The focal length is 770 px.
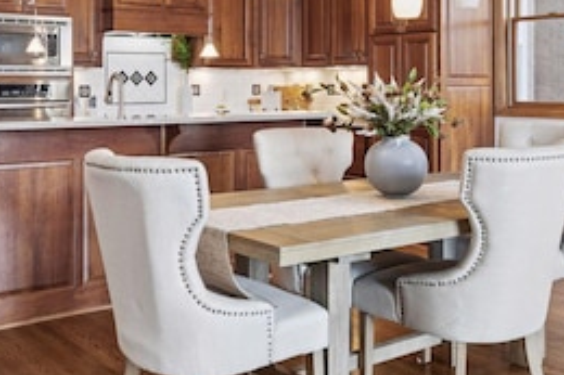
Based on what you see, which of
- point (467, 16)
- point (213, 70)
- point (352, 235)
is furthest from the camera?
point (213, 70)

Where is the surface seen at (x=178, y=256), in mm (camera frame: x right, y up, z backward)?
(-303, -198, -2243)

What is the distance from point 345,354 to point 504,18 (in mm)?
3892

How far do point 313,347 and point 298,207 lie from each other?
62 centimetres

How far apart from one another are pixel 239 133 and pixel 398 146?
1605 millimetres

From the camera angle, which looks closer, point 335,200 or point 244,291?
point 244,291

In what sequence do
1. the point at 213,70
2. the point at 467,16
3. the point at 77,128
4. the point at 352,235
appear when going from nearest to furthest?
the point at 352,235
the point at 77,128
the point at 467,16
the point at 213,70

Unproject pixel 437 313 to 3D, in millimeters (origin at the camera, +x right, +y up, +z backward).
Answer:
(521, -419, -2749)

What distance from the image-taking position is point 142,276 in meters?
2.29

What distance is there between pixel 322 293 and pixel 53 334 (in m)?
1.62

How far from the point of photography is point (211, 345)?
2.33 meters

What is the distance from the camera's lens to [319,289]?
8.98 ft

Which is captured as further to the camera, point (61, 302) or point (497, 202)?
point (61, 302)

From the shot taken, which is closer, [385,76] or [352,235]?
[352,235]

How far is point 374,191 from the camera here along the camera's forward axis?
11.3 feet

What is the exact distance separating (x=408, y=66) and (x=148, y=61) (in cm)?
233

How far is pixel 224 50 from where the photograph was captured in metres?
7.00

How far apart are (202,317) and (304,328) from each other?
0.38 metres

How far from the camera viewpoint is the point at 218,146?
4523 mm

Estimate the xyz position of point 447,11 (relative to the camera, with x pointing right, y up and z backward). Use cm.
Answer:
(119, 127, -553)

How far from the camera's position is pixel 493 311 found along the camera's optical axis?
8.94 ft

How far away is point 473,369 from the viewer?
342 centimetres

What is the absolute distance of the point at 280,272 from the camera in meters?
3.39
